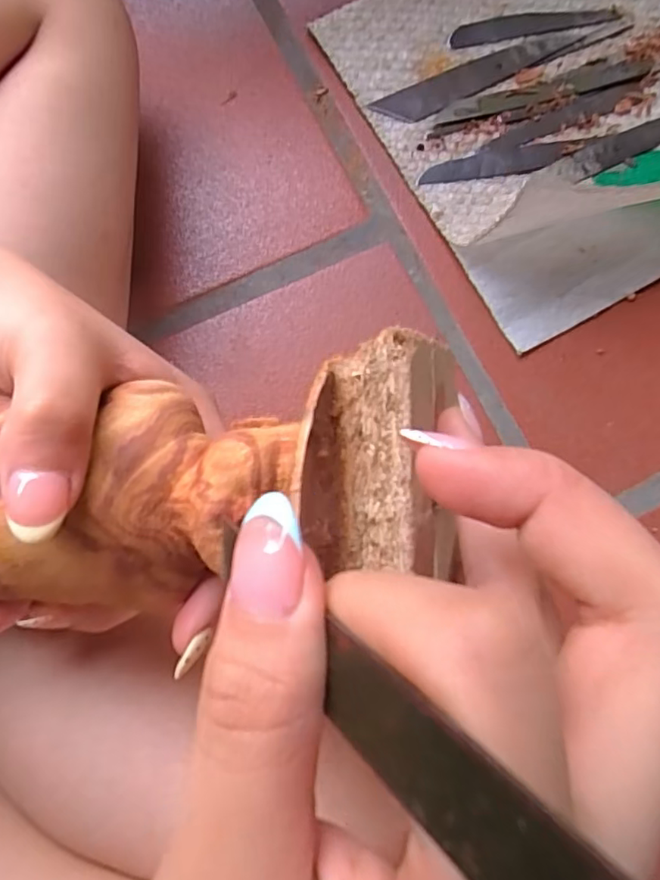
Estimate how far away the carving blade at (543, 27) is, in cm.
44.7
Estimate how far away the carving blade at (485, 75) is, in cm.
43.8
